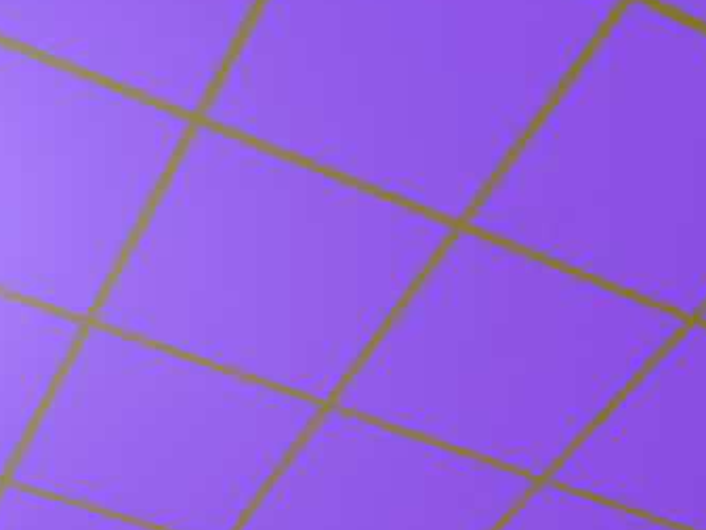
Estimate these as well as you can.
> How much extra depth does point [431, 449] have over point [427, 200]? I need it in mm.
35 mm.
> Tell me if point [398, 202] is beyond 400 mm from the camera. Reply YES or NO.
NO.
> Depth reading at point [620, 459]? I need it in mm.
230 mm.
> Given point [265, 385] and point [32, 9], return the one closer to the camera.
Point [32, 9].
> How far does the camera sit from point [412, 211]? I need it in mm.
193 mm.
